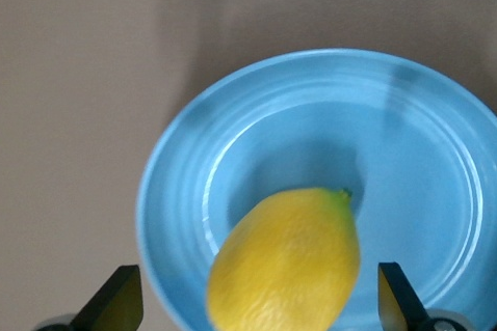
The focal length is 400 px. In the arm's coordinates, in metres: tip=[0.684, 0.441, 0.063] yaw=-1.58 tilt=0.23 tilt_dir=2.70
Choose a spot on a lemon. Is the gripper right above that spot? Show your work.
Lemon: pixel (285, 273)
Going straight down, the gripper lands at: (260, 269)
Gap right in the image ≈ 0.010 m
Gap up in the image ≈ 0.001 m
Image right, in the arm's axes = (cos(yaw), sin(yaw)) = (cos(-1.58), sin(-1.58)) = (-0.009, -1.000)
Image up, in the arm's axes = (-sin(yaw), cos(yaw)) = (1.000, -0.009)
Move = gap right × image right + gap up × image up = 0.010 × (-0.009, -1.000) + 0.001 × (1.000, -0.009) = (0.001, -0.010) m
New position = tip + move = (0.684, 0.441) + (0.001, -0.010) = (0.685, 0.431) m
Length of the move = √(0.001² + (-0.010)²) = 0.010 m
Lined up (within 0.02 m)? 0.010 < 0.02, so yes
